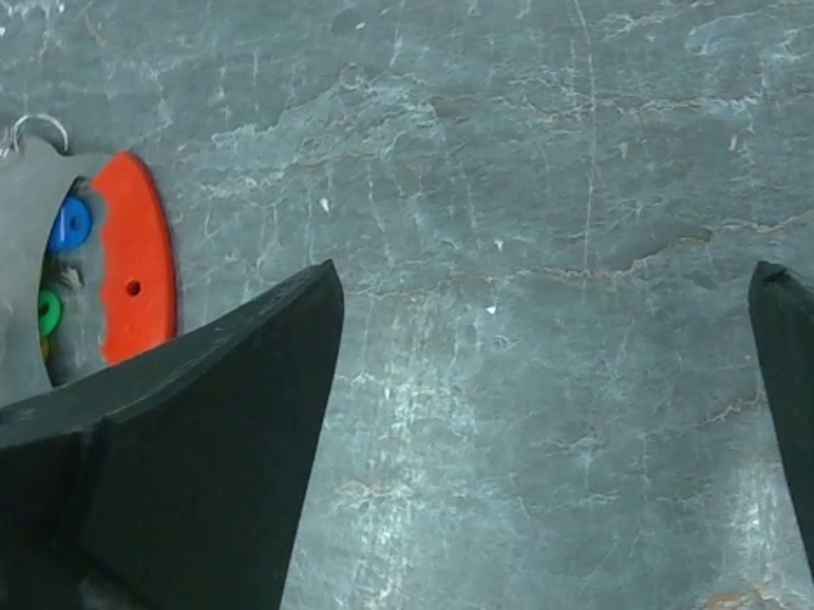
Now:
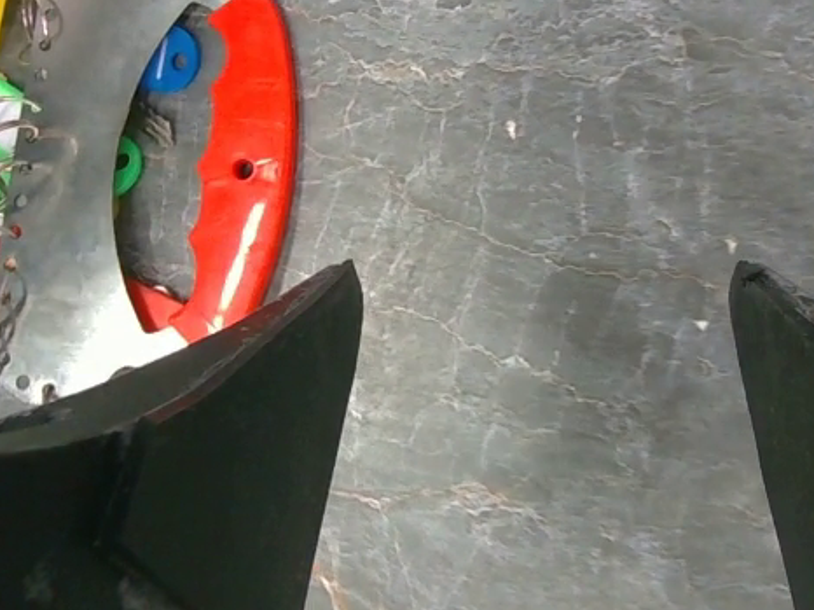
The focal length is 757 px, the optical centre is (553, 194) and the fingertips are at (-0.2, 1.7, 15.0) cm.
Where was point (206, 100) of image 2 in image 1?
[100, 246]
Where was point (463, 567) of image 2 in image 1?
[357, 552]
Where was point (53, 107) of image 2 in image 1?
out of view
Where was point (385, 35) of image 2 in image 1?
[222, 162]
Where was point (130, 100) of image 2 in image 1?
[41, 260]
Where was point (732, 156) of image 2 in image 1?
[485, 179]
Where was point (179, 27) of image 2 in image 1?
[71, 197]
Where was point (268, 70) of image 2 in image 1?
[140, 211]
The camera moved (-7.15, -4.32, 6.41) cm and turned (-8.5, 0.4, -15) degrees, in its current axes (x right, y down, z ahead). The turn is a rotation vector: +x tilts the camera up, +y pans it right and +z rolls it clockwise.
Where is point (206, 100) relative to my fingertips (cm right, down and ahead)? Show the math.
In image 1: (100, 246)
Lens distortion: small
With the camera's turn undone = (100, 246) rotated by (8.5, -0.4, 15) degrees = (104, 13)
Disparity in x = 104 - 206 = -102 px
Pixels from centre = 104 - 553 = -449 px
Depth = (focal length * move right - pixels from centre * move ahead) / disparity = (757 * (-7.15) - (-449) * 6.41) / (-102) = (-5412.55 - (-2878.09)) / (-102) = -2534.46 / (-102) = 24.8 cm
Right of the camera = (x - centre x) * depth / focal length = (206 - 553) * 24.8 / 757 = -11.4 cm
Down from the camera = (y - centre y) * depth / focal length = (100 - 194) * 24.8 / 757 = -3.1 cm
Offset = (right, down, depth) - fingertips = (-11.4, -3.1, 24.8) - (-0.2, 1.7, 15.0) = (-11.2, -4.8, 9.8) cm
Is that point where the fingertips would close? no
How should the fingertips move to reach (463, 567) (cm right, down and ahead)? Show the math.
In image 1: (357, 552)
Lens distortion: small
With the camera's turn undone = (357, 552) rotated by (8.5, -0.4, 15) degrees = (294, 365)
Disparity in y = 365 - 567 = -202 px
Pixels from centre = 365 - 194 = 171 px
Depth = (focal length * move down - pixels from centre * move ahead) / disparity = (757 * (-4.32) - 171 * 6.41) / (-202) = (-3270.24 - 1096.11) / (-202) = -4366.35 / (-202) = 21.6 cm
Right of the camera = (x - centre x) * depth / focal length = (463 - 553) * 21.6 / 757 = -2.6 cm
Down from the camera = (y - centre y) * depth / focal length = (567 - 194) * 21.6 / 757 = 10.6 cm
Offset = (right, down, depth) - fingertips = (-2.6, 10.6, 21.6) - (-0.2, 1.7, 15.0) = (-2.4, 8.9, 6.6) cm
Is that point where the fingertips would close? no
